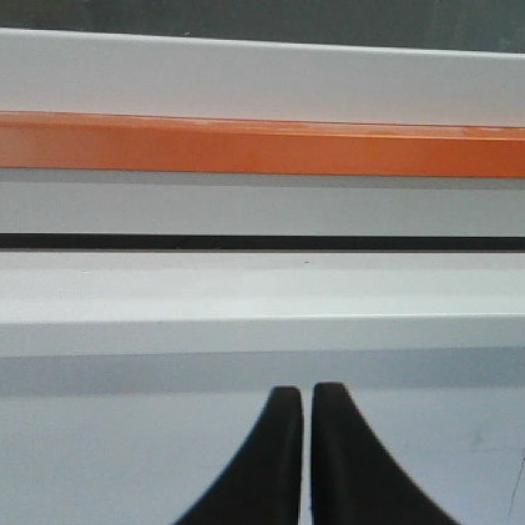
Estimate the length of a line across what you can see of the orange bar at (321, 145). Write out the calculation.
Physical size ≈ 2.5 cm
Edges: (321, 174), (322, 124)
Apparent size = √((322 − 321)² + (174 − 124)²) = 50 px
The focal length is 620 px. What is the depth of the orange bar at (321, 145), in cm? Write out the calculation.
Depth = focal length × physical size ÷ apparent size = 620 × 2.5 ÷ 50 = 31.0 cm
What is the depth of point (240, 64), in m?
0.298
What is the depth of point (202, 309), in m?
0.293
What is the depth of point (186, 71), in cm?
29.8
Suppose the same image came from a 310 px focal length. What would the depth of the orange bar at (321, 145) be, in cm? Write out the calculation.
Depth = focal length × physical size ÷ apparent size = 310 × 2.5 ÷ 50 = 15.5 cm
